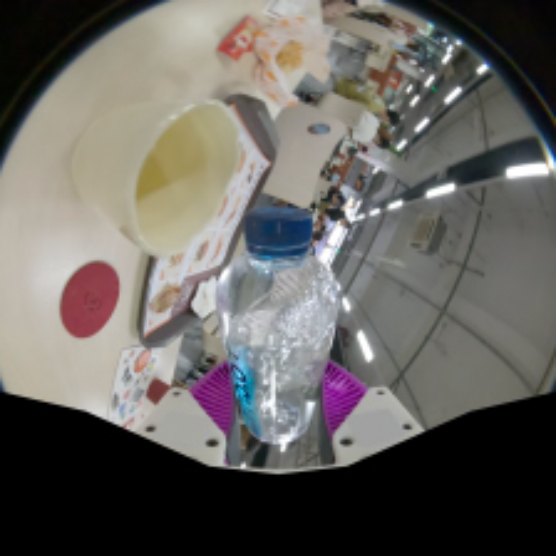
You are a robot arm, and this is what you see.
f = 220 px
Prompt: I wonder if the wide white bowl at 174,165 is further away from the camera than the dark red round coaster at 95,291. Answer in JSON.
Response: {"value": false}

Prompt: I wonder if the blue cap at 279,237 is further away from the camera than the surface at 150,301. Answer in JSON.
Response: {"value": false}

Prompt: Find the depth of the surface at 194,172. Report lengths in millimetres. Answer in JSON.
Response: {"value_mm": 137}

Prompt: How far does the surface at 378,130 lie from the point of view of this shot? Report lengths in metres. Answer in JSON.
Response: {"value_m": 1.588}

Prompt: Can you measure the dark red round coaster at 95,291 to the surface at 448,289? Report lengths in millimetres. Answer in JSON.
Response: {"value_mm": 4267}

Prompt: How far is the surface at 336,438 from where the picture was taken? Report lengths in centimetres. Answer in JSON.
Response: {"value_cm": 6.2}

